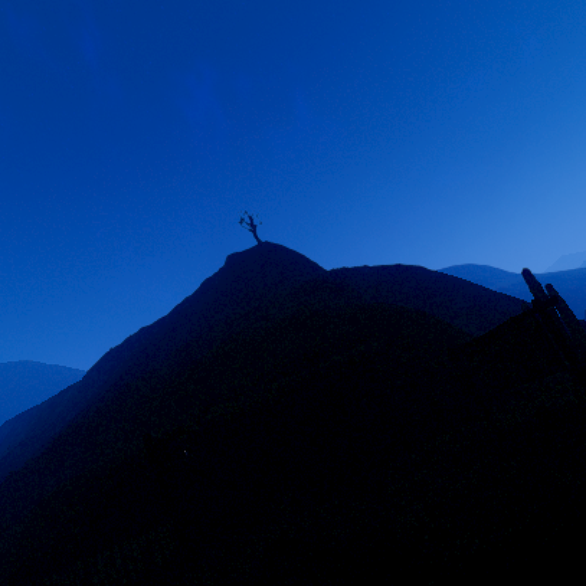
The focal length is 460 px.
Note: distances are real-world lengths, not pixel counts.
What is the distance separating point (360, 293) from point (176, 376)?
1434 cm

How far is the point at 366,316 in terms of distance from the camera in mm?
19509

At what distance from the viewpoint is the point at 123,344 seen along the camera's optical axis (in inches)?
2030

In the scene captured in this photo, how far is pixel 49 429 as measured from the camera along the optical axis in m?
46.3

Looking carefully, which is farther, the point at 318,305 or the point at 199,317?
the point at 199,317

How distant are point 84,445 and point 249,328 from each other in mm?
11355

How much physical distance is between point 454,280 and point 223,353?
79.4 feet

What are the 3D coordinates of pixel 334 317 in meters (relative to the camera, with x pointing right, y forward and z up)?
(1.77, 20.01, -1.10)

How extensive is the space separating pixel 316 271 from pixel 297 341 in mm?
22869

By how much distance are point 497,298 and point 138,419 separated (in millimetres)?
27502

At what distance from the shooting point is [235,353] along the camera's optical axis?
1956 centimetres

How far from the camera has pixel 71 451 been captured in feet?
81.8

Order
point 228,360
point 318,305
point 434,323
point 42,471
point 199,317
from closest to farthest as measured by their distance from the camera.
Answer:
point 434,323 → point 228,360 → point 318,305 → point 42,471 → point 199,317

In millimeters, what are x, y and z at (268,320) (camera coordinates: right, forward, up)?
(-1302, 23766, -1454)

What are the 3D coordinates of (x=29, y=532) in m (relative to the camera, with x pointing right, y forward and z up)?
(-9.25, 15.11, -8.38)

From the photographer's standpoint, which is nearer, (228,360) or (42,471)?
(228,360)

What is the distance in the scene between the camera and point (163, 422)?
66.9 feet

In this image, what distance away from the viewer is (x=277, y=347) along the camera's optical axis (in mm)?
18936

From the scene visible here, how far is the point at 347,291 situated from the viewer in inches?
1132

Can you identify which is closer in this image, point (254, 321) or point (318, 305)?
point (318, 305)

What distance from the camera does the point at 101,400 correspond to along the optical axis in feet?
111

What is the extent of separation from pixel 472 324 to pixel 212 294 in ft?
75.0

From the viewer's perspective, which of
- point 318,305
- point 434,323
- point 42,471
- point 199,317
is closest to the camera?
point 434,323
